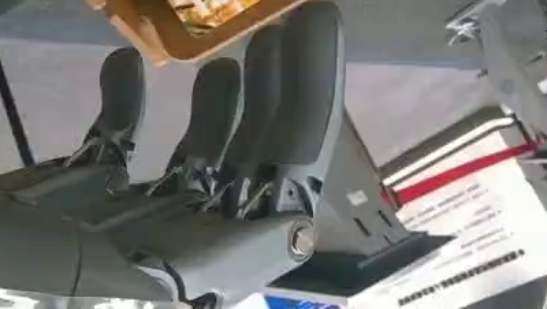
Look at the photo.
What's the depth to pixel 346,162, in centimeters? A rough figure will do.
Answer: 136
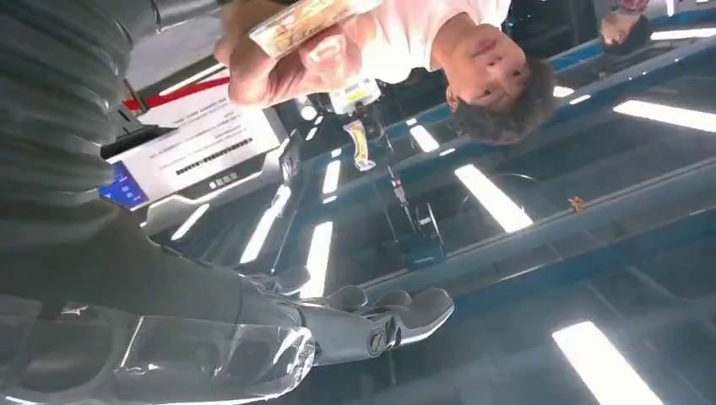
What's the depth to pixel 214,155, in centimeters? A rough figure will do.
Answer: 680
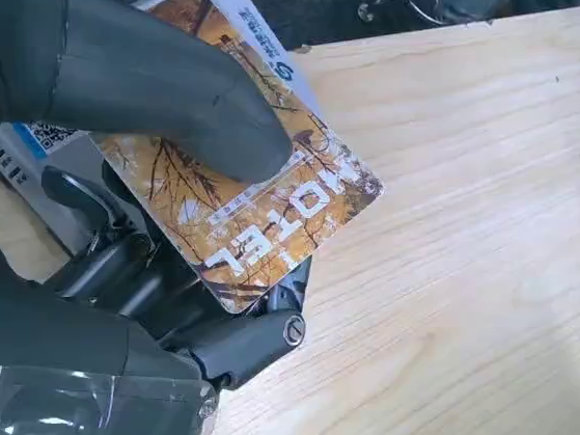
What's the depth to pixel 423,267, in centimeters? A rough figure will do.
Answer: 25
